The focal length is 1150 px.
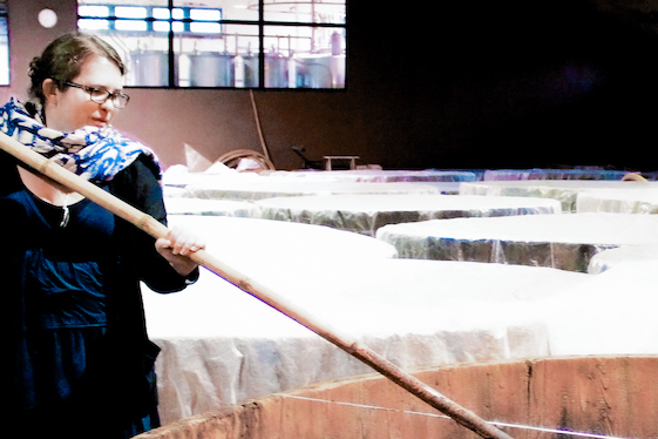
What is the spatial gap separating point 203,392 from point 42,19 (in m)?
13.1

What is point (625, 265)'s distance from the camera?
11.9 ft

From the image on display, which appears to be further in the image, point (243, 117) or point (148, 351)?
point (243, 117)

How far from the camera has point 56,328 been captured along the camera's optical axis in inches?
102

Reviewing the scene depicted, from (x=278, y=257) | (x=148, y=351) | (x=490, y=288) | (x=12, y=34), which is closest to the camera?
(x=148, y=351)

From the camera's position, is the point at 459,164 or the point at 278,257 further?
the point at 459,164

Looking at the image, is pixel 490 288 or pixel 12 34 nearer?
pixel 490 288

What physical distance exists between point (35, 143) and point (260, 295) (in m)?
0.67

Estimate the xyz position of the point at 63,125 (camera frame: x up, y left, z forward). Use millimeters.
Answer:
(193, 548, 2589)

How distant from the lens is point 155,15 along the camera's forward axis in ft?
51.7

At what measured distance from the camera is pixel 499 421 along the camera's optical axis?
2627 millimetres

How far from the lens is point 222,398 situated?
296 centimetres

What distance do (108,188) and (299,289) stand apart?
1.29m

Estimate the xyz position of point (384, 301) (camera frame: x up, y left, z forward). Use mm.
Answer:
(-258, -175, 3672)

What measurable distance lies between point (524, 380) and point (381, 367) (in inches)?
28.1

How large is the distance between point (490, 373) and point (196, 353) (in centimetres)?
76

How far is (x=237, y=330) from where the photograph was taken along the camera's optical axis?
3009mm

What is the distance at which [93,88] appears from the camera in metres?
2.55

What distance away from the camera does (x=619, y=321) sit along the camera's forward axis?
3286 millimetres

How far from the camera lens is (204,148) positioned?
16056mm

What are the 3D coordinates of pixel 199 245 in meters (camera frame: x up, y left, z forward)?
(-0.05, 0.24, 2.30)

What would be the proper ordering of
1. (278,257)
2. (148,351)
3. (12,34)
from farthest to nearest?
(12,34)
(278,257)
(148,351)

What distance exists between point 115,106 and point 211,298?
104cm
